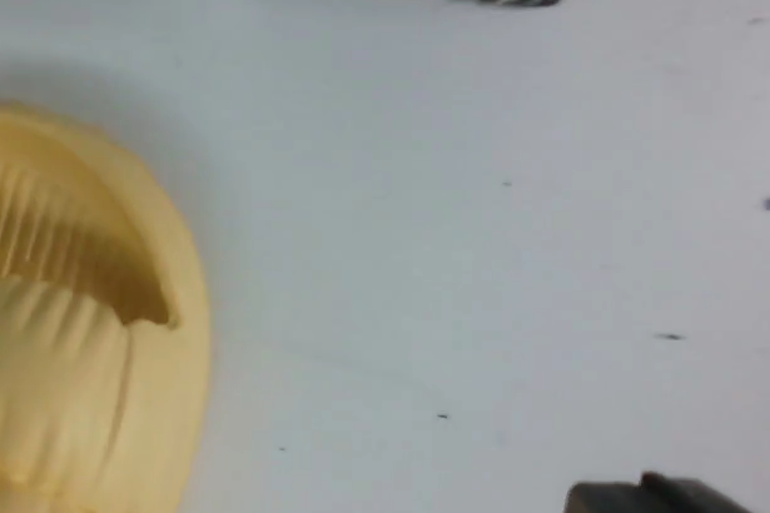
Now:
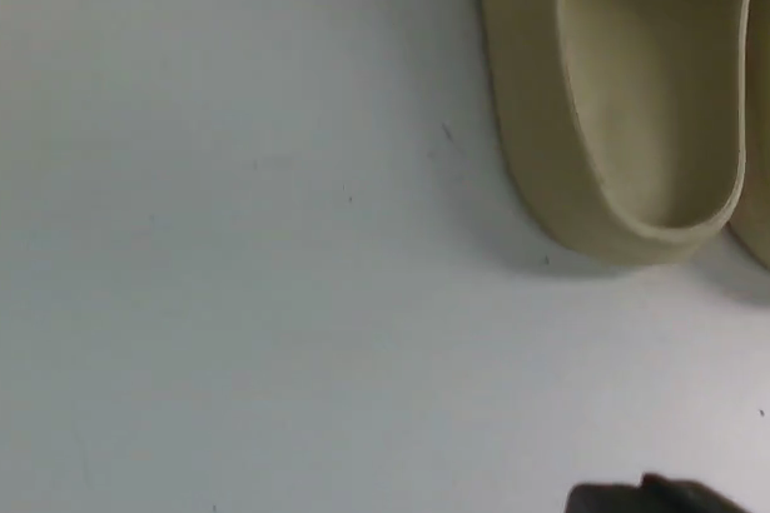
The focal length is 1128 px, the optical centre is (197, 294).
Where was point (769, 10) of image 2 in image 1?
out of view
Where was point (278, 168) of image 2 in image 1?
out of view
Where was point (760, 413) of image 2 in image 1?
out of view
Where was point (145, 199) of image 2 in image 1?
out of view
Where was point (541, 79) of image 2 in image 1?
out of view
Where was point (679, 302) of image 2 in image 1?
out of view
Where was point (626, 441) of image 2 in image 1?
out of view
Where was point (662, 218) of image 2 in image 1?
out of view
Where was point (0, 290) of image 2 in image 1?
out of view
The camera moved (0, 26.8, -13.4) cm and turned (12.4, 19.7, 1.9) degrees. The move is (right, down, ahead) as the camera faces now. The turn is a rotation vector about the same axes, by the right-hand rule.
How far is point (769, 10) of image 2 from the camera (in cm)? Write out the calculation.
In image 1: out of view, so can't triangulate
Estimated depth ≈ 43.0 cm
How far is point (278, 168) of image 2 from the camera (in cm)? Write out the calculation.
In image 1: out of view, so can't triangulate
Estimated depth ≈ 40.2 cm
